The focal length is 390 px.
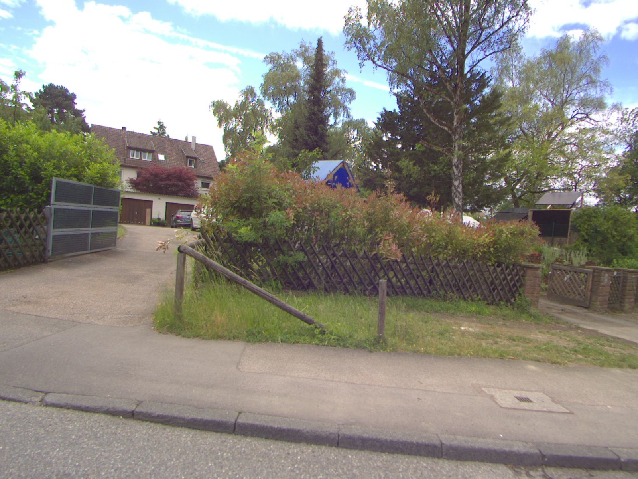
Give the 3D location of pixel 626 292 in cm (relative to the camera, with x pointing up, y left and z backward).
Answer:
(-155, -937, -1143)

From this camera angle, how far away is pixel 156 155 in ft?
166

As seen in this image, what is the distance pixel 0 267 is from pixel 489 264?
30.5 feet

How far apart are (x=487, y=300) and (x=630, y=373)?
152 inches

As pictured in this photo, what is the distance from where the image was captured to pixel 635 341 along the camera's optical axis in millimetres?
7581

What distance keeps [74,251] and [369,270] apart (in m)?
7.62

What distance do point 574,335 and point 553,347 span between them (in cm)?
198

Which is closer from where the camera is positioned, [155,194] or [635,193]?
[635,193]

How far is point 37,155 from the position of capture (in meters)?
9.90

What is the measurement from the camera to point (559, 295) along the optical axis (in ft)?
38.5

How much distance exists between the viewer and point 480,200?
1940 centimetres

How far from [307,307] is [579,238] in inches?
616

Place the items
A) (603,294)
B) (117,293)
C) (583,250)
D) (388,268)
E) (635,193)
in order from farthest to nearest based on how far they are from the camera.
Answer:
(635,193) > (583,250) > (603,294) > (388,268) > (117,293)

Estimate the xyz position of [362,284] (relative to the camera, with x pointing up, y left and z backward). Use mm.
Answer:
(-888, -884, -7933)

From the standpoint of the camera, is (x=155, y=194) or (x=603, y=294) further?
(x=155, y=194)

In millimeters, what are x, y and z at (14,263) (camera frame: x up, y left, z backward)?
(-441, 5690, -7703)

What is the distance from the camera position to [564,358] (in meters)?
5.65

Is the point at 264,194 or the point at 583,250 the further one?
the point at 583,250

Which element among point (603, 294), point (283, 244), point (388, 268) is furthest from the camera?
point (603, 294)

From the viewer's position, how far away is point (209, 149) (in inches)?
2228

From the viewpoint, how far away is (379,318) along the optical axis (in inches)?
244

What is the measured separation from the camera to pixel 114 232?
1187 cm

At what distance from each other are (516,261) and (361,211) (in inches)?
167
